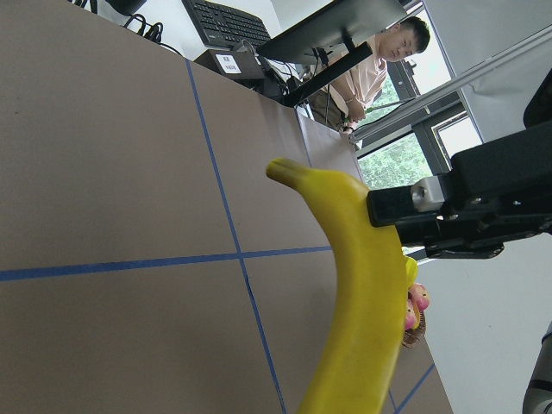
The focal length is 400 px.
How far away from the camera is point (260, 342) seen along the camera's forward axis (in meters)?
0.63

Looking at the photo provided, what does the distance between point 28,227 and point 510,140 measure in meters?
0.43

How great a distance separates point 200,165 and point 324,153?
1.886ft

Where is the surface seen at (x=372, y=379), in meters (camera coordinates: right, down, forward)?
(0.051, 0.091, 0.213)

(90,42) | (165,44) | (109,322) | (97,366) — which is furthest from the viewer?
(165,44)

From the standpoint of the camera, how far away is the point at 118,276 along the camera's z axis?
0.47m

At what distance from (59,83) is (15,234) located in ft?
0.71

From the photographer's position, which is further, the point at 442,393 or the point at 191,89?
the point at 442,393

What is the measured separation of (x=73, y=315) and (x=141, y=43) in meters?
0.47

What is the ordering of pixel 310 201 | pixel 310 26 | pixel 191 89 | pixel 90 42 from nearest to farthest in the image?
pixel 310 201
pixel 90 42
pixel 191 89
pixel 310 26

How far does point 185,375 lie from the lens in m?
0.50

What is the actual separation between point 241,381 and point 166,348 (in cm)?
13.9

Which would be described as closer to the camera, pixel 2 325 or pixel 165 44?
pixel 2 325

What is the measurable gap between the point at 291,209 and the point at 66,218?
513mm

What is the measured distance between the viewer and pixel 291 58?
1113 millimetres

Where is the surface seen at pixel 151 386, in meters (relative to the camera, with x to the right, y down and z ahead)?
(-0.141, 0.202, 0.453)

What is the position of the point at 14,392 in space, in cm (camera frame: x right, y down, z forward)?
(-22.8, 16.0, 34.7)

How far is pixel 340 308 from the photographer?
0.23 m

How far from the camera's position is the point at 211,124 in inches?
29.80

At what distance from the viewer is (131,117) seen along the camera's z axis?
0.59 meters

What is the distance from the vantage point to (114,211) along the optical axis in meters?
0.50

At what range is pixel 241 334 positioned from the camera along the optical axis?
60.3cm

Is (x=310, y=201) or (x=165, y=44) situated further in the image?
(x=165, y=44)
